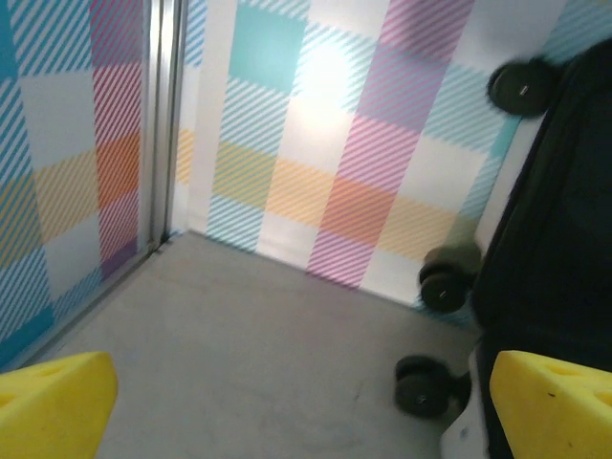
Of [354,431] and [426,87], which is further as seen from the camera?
[426,87]

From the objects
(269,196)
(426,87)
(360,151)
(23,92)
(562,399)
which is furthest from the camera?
(269,196)

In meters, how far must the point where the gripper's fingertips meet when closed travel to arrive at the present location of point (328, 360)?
0.386

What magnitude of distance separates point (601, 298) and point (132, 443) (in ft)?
1.586

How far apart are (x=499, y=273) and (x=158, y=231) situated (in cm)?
49.2

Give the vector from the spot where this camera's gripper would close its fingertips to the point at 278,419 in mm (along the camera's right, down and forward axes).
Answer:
(-23, 156, 286)

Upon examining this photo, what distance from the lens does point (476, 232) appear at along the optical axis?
505 millimetres

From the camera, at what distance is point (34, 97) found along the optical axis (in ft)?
1.084

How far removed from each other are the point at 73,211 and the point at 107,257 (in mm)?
121

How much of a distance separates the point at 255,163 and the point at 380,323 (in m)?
0.289

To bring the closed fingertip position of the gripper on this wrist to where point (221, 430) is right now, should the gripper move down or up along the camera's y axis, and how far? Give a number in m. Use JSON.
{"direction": "down", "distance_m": 0.155}

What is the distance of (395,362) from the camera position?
0.478m

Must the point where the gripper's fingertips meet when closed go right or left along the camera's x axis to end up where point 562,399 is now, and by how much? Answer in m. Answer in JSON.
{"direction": "right", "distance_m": 0.048}

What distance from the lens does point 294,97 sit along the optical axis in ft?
1.597

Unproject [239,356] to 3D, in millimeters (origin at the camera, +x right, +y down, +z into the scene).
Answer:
(-70, 145, 432)

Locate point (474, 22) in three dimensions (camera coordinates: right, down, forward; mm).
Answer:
(192, -229, 409)

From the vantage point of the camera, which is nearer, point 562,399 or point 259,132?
point 562,399

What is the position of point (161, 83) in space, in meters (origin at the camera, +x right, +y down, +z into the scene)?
(-0.183, -0.193, 0.490)

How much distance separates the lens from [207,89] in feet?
1.666

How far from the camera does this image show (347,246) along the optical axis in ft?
1.852

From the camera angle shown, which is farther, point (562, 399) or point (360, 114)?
point (360, 114)

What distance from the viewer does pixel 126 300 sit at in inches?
18.15

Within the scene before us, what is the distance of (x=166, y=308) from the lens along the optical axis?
466 millimetres

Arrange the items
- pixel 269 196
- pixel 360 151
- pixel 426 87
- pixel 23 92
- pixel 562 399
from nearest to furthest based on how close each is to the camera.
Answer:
pixel 562 399 → pixel 23 92 → pixel 426 87 → pixel 360 151 → pixel 269 196

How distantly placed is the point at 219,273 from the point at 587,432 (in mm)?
509

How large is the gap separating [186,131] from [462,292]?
434mm

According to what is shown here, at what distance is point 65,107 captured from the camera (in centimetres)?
36.8
